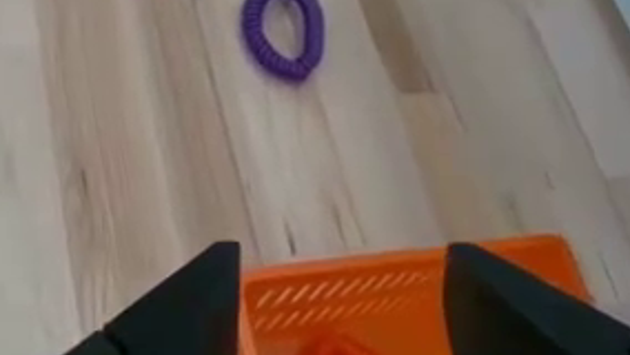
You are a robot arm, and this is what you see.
(1) Find the distance between the spot at (560, 318) and the camera.
Solution: That's 8.0 cm.
(2) How far from the spot at (362, 265) is the spot at (560, 318)?
Solution: It comes to 17.7 cm.
(3) How long would a straight line from the spot at (200, 289) to the spot at (105, 336) be?
Solution: About 1.5 cm.
(4) Camera distance of the spot at (200, 289)?
Solution: Roughly 8.7 cm from the viewpoint.
